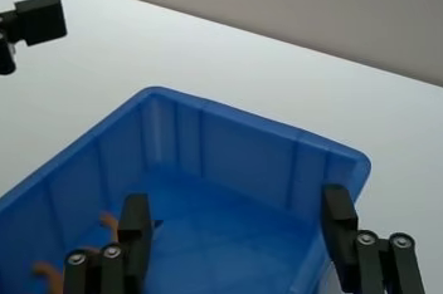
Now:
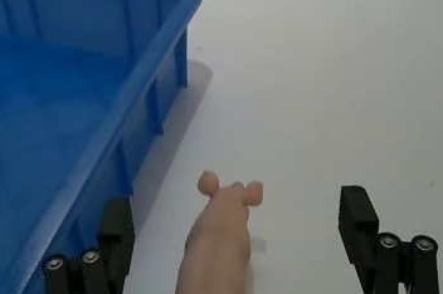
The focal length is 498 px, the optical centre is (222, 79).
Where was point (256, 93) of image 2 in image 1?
hidden
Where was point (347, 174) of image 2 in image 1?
out of view
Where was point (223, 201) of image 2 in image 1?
out of view
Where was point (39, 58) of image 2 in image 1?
[200, 197]
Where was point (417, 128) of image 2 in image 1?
out of view
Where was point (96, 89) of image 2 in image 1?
[252, 240]
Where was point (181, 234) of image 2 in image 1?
out of view
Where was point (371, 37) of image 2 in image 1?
out of view
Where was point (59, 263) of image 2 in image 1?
on the gripper
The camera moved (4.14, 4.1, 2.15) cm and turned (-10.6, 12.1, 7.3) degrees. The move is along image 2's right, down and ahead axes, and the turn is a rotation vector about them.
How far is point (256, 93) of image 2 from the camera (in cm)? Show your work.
In image 1: hidden, so can't triangulate
Estimated depth ~ 33.7 cm
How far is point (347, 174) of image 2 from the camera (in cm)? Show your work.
In image 1: out of view, so can't triangulate
Estimated depth ~ 28.9 cm
